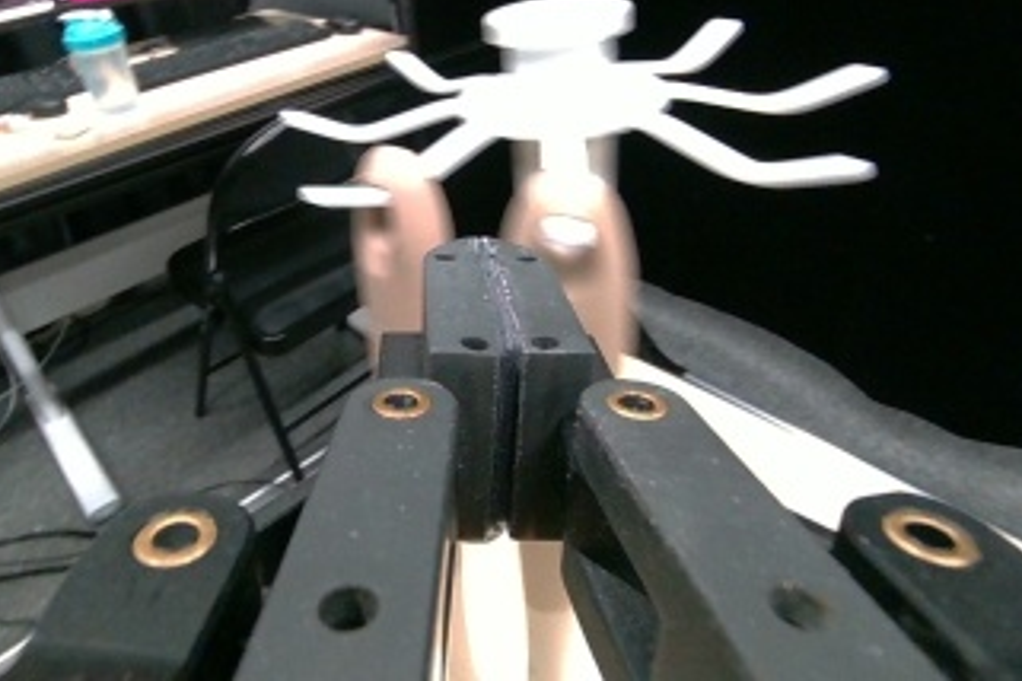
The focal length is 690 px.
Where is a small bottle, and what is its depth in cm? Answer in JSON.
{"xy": [93, 33], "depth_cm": 113.0}
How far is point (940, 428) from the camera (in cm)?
130.6
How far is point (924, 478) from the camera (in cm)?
123.3
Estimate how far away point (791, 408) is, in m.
1.41
